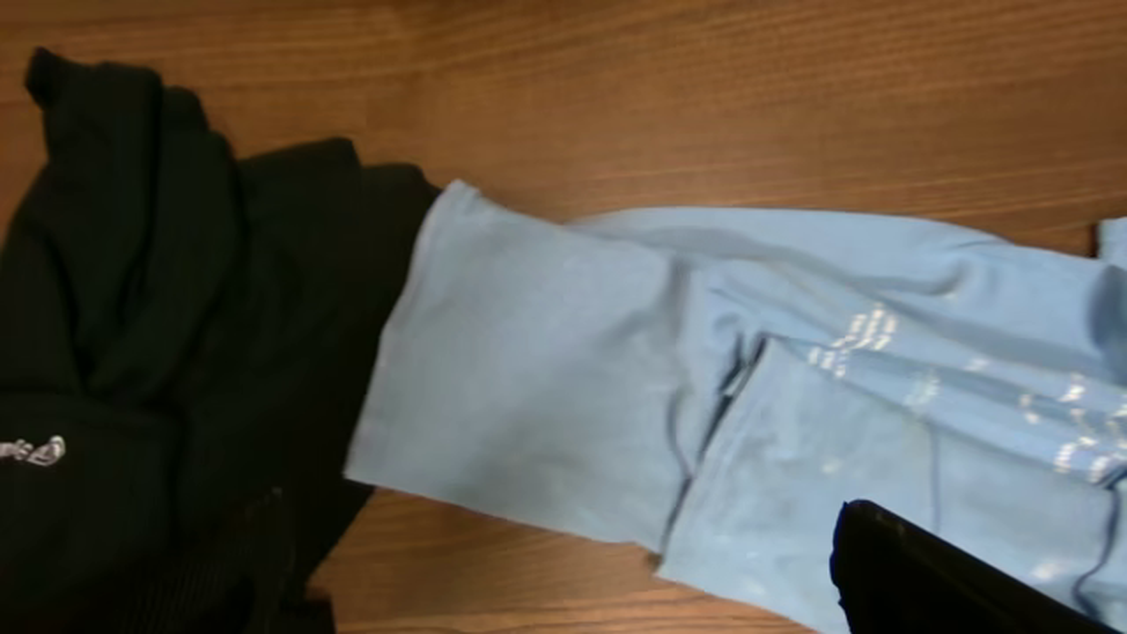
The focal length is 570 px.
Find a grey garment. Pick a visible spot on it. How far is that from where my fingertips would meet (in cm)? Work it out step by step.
Where the fingertips would meet: at (558, 520), depth ~ 9.5 cm
Grey garment: at (671, 375), depth ~ 35.0 cm
Forward = object depth - fingertip depth = 35.0 - 9.5 = 25.5 cm
Right of the fingertips ~ 6.6 cm
Down from the fingertips ~ 0.2 cm
Total distance = sqrt(forward**2 + right**2 + down**2) = sqrt(25.5**2 + 6.6**2 + 0.2**2) = 26.3 cm
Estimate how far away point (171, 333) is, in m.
0.318
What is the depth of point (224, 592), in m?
0.078
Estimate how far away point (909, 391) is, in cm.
35.2
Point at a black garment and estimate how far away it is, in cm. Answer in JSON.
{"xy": [205, 270], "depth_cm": 32.2}
